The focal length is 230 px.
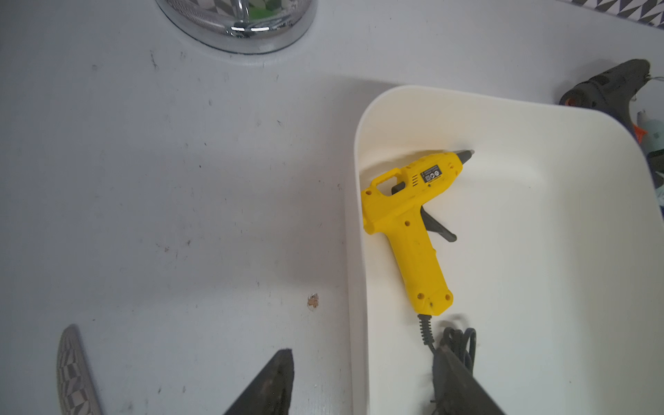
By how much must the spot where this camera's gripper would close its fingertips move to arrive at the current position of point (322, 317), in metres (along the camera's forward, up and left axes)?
(0.095, -0.030, 0.014)

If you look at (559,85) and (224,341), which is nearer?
(224,341)

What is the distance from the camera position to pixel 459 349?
196 mm

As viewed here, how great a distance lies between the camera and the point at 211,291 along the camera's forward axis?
0.18m

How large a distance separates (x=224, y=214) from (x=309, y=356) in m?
0.13

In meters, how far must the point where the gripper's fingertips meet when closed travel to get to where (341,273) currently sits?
0.10

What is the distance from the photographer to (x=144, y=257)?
173 mm

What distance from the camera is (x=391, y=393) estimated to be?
189 millimetres

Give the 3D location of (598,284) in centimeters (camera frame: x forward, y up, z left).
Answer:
(21.8, -6.3, -24.4)

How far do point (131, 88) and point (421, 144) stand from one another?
0.26 metres

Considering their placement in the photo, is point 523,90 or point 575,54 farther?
point 575,54

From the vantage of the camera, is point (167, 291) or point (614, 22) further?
point (614, 22)

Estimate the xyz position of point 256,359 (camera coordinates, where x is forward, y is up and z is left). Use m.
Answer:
(0.175, -0.104, 0.063)

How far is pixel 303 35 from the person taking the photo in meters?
0.24

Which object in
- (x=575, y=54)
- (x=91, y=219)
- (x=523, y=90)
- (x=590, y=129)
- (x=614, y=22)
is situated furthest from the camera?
(x=614, y=22)

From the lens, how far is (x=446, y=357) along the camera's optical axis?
0.268 feet

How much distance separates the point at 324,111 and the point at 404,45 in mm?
136

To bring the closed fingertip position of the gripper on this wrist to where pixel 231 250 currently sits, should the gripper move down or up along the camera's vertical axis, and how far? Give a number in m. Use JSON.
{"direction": "up", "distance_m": 0.022}

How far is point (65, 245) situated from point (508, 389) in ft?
1.22

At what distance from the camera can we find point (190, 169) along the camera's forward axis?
193 millimetres

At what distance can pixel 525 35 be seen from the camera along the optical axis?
33.0 centimetres

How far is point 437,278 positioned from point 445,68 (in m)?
0.24

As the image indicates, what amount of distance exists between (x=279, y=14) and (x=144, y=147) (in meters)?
0.17

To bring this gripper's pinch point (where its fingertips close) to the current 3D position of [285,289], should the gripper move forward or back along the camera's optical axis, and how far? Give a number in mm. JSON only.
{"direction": "forward", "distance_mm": 93}

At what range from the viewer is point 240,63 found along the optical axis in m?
0.22

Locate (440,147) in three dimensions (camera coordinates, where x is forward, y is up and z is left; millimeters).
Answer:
(226, 59, -97)

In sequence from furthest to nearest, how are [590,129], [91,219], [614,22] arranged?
[614,22] > [590,129] > [91,219]
